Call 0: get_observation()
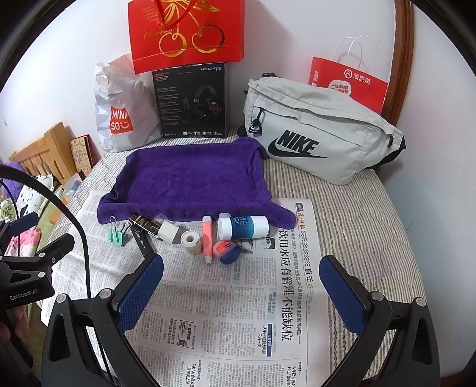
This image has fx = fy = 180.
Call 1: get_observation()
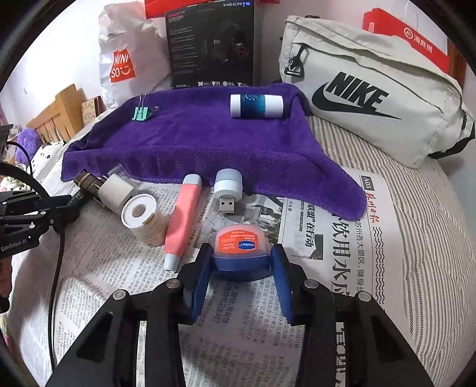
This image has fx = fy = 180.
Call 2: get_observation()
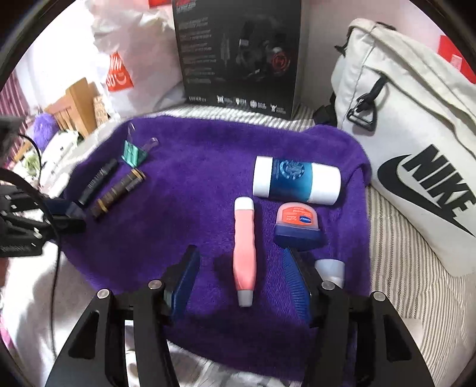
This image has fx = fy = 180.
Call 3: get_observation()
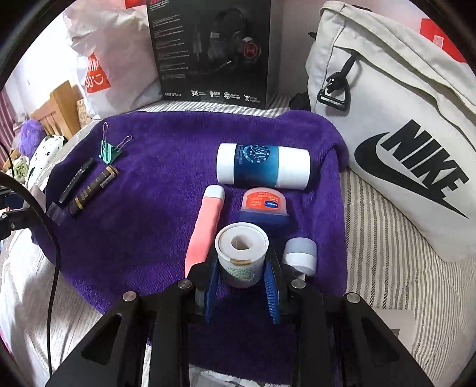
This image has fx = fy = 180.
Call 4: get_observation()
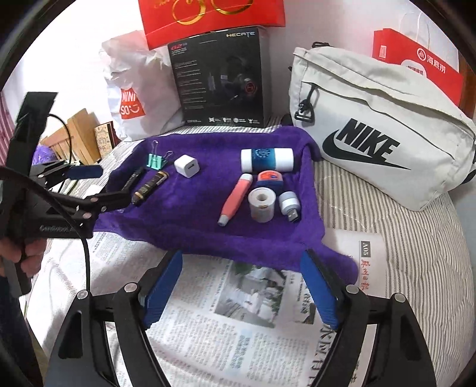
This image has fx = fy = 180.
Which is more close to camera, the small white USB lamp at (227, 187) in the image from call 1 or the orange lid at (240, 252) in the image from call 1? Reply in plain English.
The nearer one is the orange lid.
